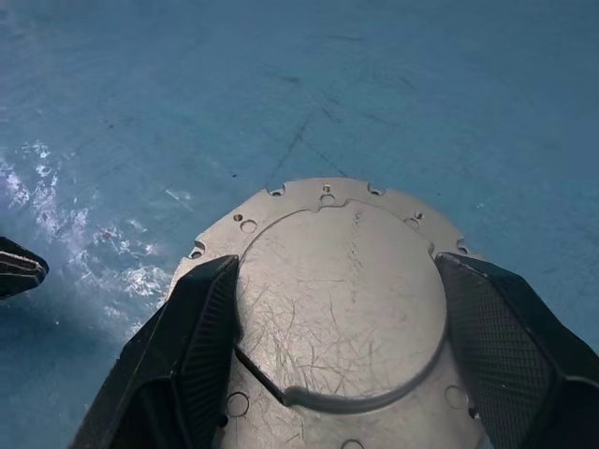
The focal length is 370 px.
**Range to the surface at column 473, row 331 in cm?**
8.2

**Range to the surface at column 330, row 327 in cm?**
9.0

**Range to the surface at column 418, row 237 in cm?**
10.6

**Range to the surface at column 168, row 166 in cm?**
18.4

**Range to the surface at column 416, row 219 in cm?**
11.5

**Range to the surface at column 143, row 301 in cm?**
13.2

